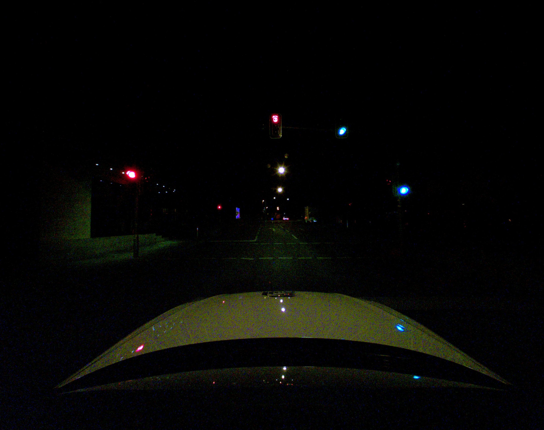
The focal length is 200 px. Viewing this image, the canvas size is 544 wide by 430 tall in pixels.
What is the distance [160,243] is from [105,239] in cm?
308

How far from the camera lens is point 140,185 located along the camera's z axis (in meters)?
7.85

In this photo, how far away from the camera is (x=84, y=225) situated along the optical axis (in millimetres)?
7119

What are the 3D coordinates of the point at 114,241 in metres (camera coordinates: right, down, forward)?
(-6.63, 1.15, 8.39)

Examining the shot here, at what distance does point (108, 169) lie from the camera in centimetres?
717

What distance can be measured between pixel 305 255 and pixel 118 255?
7.03 meters

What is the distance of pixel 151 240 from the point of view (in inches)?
426

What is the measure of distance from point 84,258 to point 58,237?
3.71 ft

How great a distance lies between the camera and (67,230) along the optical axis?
653cm

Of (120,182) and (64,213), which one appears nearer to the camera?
(64,213)

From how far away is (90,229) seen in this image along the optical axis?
7.30m

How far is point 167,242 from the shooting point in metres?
11.4

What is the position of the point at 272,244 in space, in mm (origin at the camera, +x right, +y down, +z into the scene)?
(-163, 1623, 10805)

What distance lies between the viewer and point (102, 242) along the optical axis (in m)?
7.84

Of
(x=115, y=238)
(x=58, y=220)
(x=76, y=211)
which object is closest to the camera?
(x=58, y=220)

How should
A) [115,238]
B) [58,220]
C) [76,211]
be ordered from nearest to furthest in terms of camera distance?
1. [58,220]
2. [76,211]
3. [115,238]

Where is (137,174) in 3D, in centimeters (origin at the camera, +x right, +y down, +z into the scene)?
(-516, -143, 758)

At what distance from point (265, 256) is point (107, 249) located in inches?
247

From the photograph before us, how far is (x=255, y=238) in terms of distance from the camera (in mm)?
13640

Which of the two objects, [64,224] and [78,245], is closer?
[64,224]

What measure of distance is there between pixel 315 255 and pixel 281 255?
1.31m

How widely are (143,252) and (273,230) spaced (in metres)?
13.7

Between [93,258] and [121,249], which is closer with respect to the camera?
[93,258]
